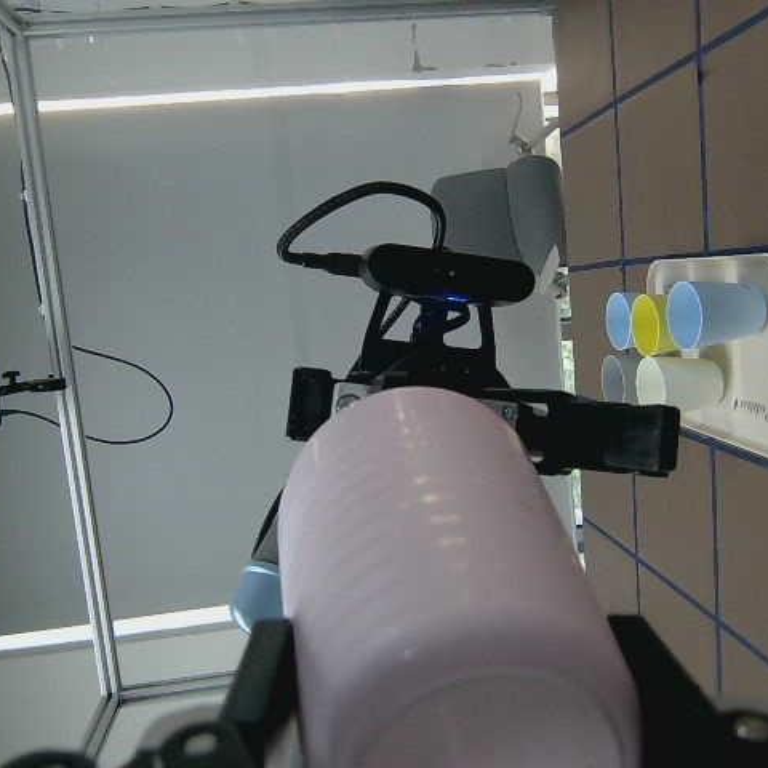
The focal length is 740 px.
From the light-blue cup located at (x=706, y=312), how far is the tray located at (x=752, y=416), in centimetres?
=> Roughly 15.5 centimetres.
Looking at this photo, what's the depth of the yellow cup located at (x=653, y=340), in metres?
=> Roughly 0.910 metres.
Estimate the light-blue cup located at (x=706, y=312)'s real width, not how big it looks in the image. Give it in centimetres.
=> Roughly 6.3 centimetres.
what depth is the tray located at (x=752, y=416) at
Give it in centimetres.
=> Roughly 85.1 centimetres.
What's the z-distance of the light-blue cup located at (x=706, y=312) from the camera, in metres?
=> Roughly 0.782 metres.
